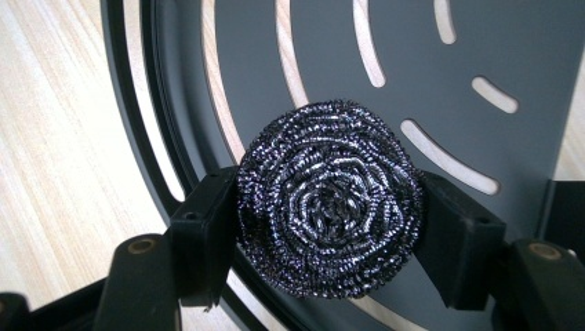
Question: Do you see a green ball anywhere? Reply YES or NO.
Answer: NO.

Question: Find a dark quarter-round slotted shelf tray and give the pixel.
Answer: 483,76

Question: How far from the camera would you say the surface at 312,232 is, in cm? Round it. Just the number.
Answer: 7

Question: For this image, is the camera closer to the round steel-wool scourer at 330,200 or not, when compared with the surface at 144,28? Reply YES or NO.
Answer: YES.

